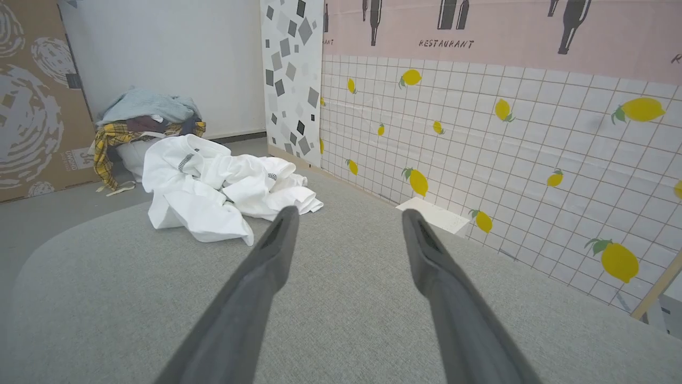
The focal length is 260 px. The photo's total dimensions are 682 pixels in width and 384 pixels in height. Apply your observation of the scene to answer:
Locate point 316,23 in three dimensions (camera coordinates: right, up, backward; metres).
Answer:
(-0.104, 0.727, -1.130)

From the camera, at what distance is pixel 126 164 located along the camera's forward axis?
4.277 feet

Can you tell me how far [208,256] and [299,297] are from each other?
14.2 centimetres

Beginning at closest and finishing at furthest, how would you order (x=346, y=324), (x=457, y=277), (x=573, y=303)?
(x=457, y=277), (x=346, y=324), (x=573, y=303)

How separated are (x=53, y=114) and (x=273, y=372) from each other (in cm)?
159.1

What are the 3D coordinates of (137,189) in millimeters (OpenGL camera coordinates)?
(-1019, 6, -1290)

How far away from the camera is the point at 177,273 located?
31.4 cm

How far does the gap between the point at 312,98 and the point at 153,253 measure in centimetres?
110.0

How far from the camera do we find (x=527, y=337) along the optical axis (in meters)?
0.250

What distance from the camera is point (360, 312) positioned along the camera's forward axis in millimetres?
267

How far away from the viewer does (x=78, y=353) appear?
0.754ft

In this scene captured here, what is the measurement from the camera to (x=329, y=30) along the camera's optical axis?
109.7 centimetres

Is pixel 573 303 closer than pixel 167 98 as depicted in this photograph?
Yes

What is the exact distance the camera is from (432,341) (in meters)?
0.242

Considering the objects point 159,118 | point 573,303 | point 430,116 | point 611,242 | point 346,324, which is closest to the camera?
point 346,324

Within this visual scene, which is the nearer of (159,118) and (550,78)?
(550,78)

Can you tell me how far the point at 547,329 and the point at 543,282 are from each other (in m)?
0.089

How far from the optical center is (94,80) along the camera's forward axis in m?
1.319

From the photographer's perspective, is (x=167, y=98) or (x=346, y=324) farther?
(x=167, y=98)

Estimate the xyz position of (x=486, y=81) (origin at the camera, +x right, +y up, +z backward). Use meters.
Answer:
(0.421, 0.314, -0.747)

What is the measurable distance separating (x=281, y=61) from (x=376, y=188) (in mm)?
850

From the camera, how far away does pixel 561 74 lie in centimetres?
62.4

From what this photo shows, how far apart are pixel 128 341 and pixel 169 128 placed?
1297 millimetres
